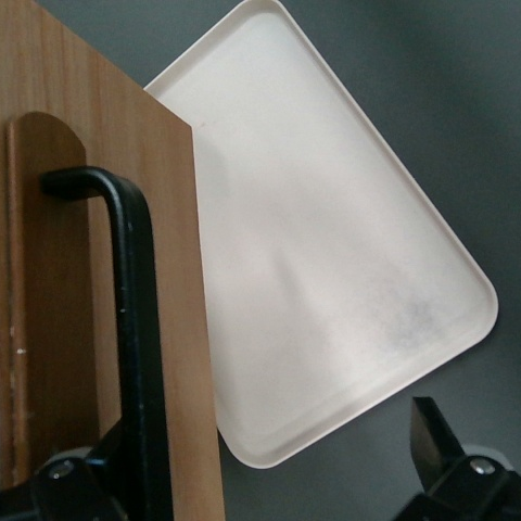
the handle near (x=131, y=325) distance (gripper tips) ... 6.3 centimetres
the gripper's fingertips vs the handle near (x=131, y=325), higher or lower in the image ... lower
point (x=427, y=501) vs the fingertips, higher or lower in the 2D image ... lower
